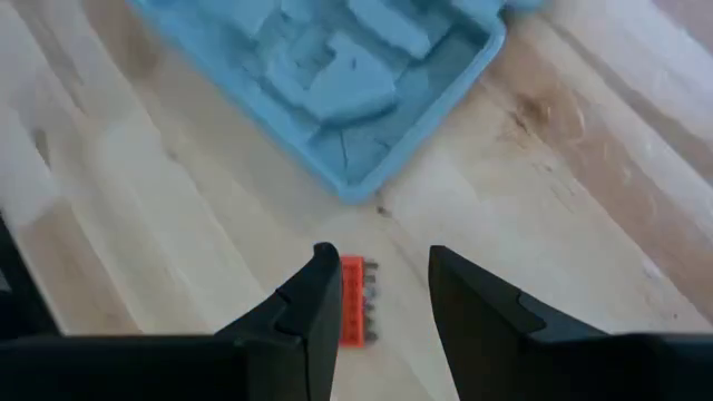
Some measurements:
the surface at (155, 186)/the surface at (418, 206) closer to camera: surface at (418, 206)
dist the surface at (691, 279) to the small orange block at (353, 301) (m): 0.164
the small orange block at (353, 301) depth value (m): 0.198
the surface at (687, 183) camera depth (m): 0.174
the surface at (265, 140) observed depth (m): 0.223
